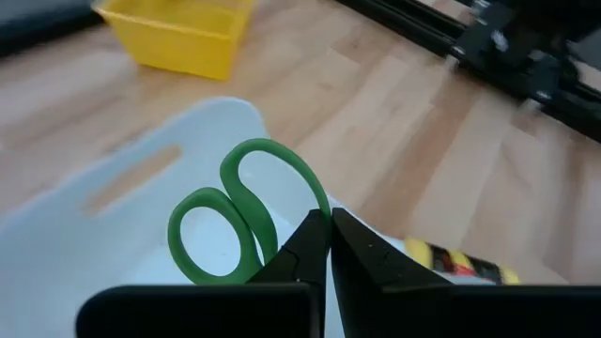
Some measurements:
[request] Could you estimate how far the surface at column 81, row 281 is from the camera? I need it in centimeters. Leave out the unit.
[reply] 15.5
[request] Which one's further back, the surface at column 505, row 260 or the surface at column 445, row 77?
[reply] surface at column 445, row 77
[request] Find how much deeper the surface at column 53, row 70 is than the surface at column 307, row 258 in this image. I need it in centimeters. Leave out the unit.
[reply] 20.0
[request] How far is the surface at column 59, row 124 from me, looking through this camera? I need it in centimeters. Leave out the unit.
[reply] 23.9
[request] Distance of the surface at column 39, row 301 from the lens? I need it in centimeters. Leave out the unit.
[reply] 13.0
